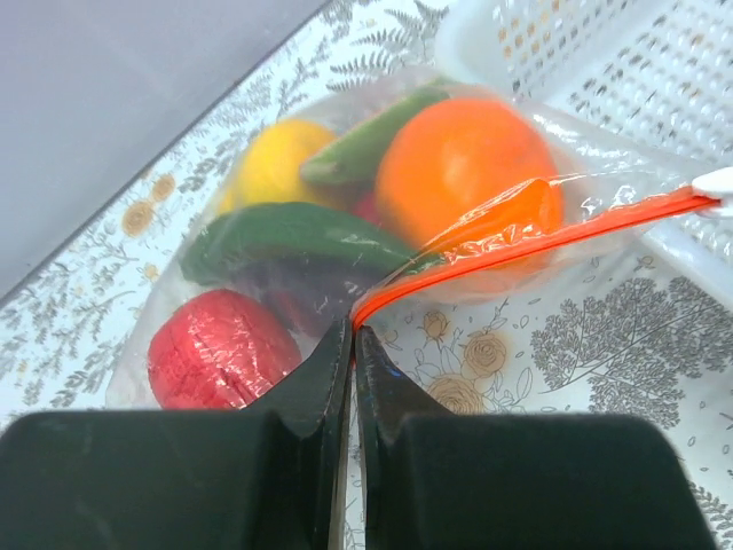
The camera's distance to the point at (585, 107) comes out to 12.5 in.
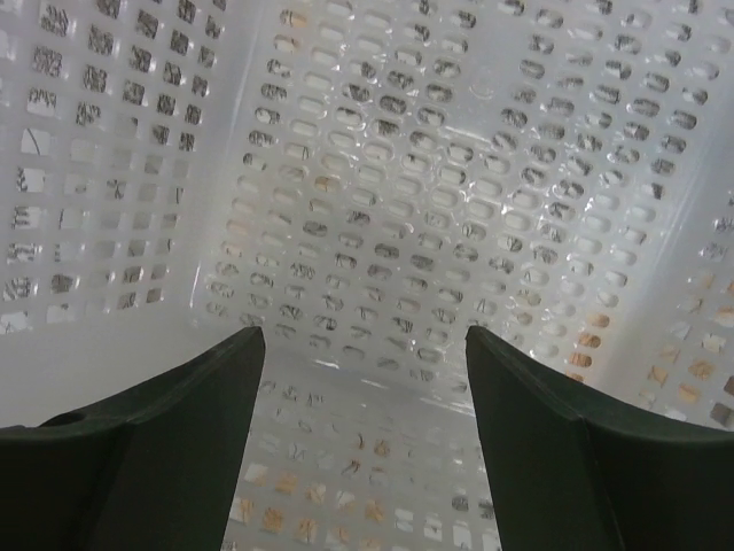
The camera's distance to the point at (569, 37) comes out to 6.8 in.
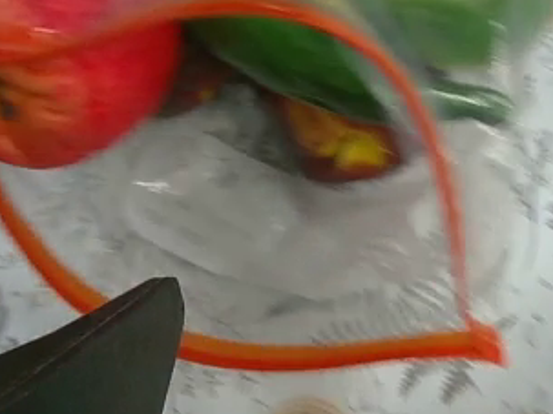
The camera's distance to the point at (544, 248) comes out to 12.2 in.
